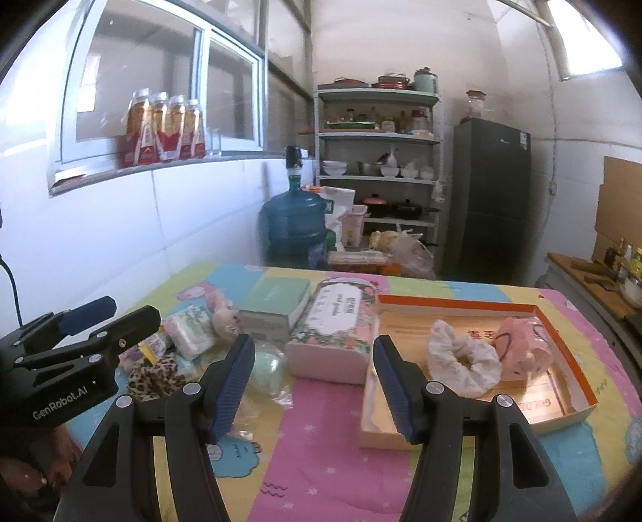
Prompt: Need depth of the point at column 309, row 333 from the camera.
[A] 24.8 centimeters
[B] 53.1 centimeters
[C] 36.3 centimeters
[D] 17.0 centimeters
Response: A

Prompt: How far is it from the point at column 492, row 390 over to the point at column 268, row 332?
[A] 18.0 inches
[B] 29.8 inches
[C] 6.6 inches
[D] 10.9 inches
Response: D

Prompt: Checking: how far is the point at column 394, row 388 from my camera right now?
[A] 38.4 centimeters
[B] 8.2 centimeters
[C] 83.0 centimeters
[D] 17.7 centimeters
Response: B

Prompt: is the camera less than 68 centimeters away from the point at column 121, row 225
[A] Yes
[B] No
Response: A

